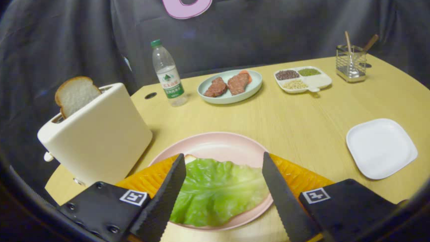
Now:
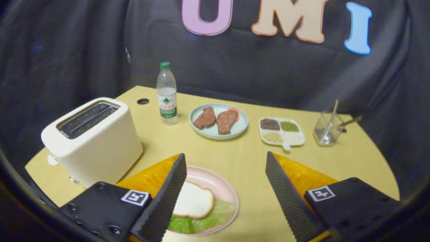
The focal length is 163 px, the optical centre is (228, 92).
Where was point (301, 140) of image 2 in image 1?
[327, 81]
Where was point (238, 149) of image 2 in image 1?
[258, 106]
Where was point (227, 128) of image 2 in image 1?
[241, 90]
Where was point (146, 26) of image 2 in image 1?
[133, 26]
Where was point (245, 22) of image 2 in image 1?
out of view
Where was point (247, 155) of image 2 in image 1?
[270, 109]
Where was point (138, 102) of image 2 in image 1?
[145, 97]
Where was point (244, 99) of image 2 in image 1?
[253, 65]
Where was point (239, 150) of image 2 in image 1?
[260, 107]
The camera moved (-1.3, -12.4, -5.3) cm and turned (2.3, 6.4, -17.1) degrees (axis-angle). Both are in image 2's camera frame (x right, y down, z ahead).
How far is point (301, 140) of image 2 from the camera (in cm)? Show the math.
In image 1: (327, 81)
Lens distortion: too large to triangulate
Depth by eye ≈ 48.9 cm
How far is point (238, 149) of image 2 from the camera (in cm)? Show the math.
In image 1: (258, 106)
Lens distortion: too large to triangulate
Depth by eye ≈ 45.8 cm
